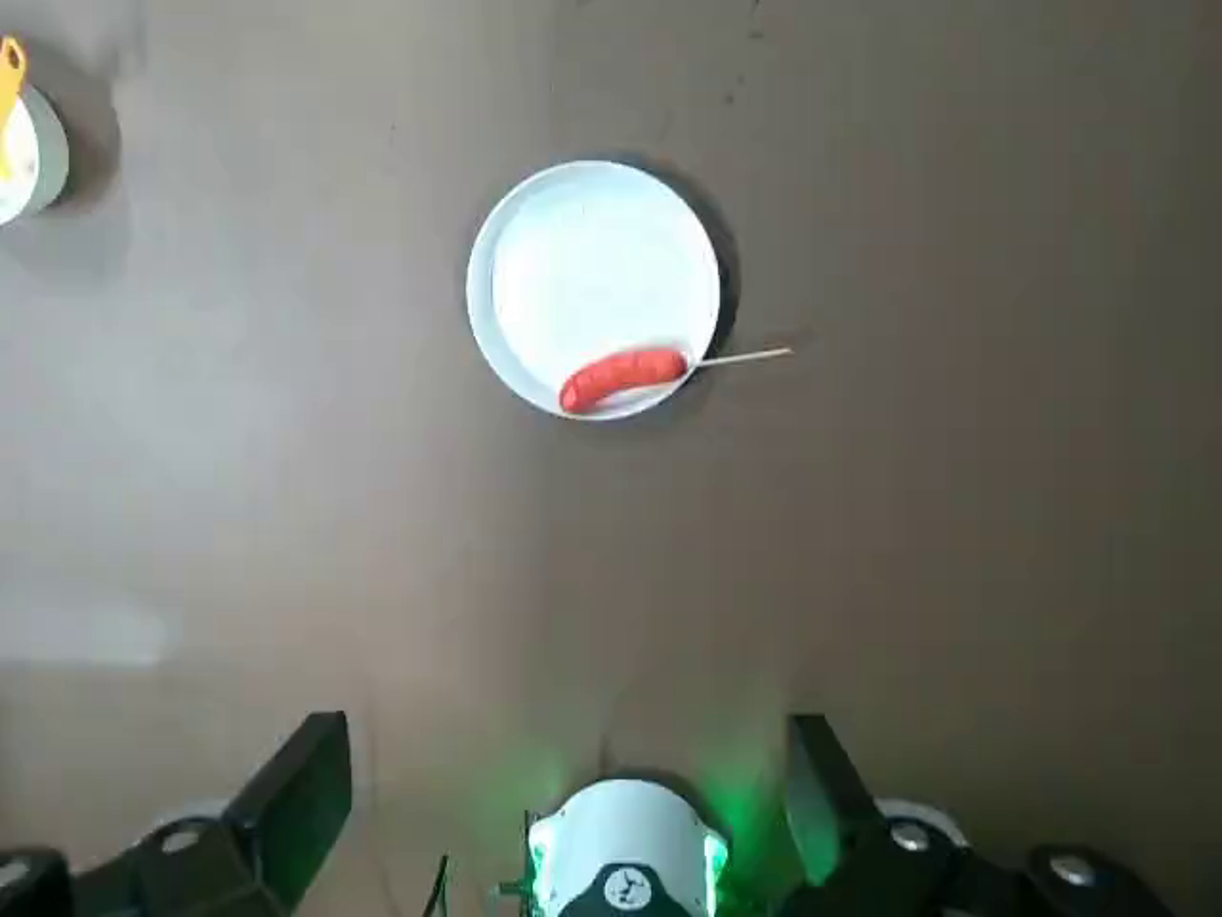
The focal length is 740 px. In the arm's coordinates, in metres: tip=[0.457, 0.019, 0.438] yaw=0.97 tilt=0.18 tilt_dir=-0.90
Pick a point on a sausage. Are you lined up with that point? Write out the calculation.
Sausage: at (625, 371)
Spot straight below the gripper: (631, 380)
Error right in the image ≈ -0.005 m
Error up in the image ≈ 0.007 m
Image right, in the arm's axes = (cos(yaw), sin(yaw)) = (cos(0.97), sin(0.97)) = (0.565, 0.825)
Image up, in the arm's axes = (-sin(yaw), cos(yaw)) = (-0.825, 0.565)
Move = error right × image right + error up × image up = -0.005 × (0.565, 0.825) + 0.007 × (-0.825, 0.565) = (-0.009, 0.000) m
Goal = tip + move = (0.457, 0.019) + (-0.009, 0.000) = (0.448, 0.019) m
Length of the move = √((-0.009)² + 0.000²) = 0.009 m
Lined up (within 0.02 m)? 0.009 < 0.02, so yes
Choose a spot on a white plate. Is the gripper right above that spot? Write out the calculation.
White plate: at (592, 266)
Spot straight below the gripper: (631, 380)
Error right in the image ≈ -0.029 m
Error up in the image ≈ 0.081 m
Image right, in the arm's axes = (cos(yaw), sin(yaw)) = (cos(0.97), sin(0.97)) = (0.565, 0.825)
Image up, in the arm's axes = (-sin(yaw), cos(yaw)) = (-0.825, 0.565)
Move = error right × image right + error up × image up = -0.029 × (0.565, 0.825) + 0.081 × (-0.825, 0.565) = (-0.083, 0.022) m
Goal = tip + move = (0.457, 0.019) + (-0.083, 0.022) = (0.374, 0.041) m
Length of the move = √((-0.083)² + 0.022²) = 0.086 m
Lined up (within 0.02 m)? 0.086 ≥ 0.02, so no
